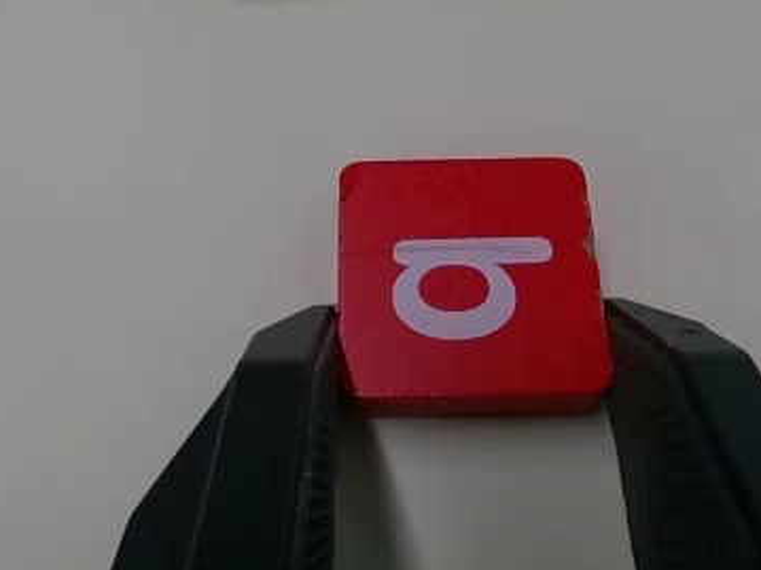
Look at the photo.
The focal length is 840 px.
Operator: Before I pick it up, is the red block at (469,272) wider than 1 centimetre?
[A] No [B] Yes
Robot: B
